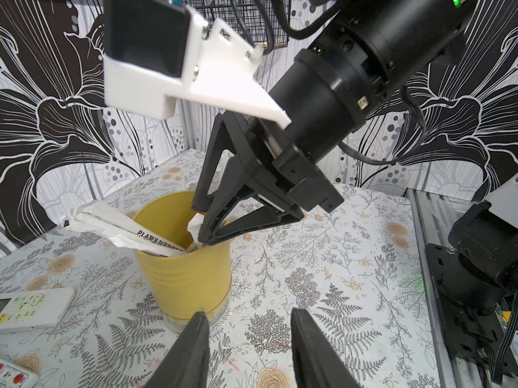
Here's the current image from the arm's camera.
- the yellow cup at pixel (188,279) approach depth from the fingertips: 109 mm
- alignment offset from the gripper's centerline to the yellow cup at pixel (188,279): left 63 mm, down 93 mm
